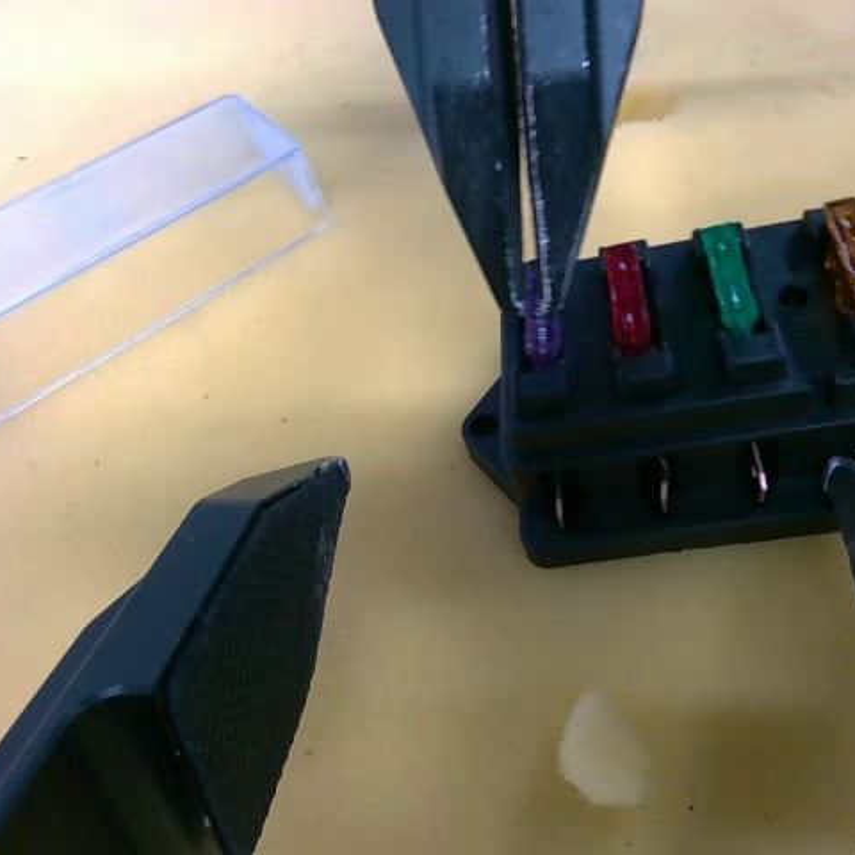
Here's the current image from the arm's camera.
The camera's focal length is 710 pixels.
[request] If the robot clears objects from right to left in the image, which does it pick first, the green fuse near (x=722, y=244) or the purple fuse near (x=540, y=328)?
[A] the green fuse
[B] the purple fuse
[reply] A
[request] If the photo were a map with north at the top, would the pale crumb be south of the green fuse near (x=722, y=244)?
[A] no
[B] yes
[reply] B
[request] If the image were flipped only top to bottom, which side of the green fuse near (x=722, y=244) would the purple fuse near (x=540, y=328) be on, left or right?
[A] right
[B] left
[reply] B
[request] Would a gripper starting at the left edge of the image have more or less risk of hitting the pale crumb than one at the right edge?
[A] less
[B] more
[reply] A
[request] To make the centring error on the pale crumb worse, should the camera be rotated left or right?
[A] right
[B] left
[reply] B
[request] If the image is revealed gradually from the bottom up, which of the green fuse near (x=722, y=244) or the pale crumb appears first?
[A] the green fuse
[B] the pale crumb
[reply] B
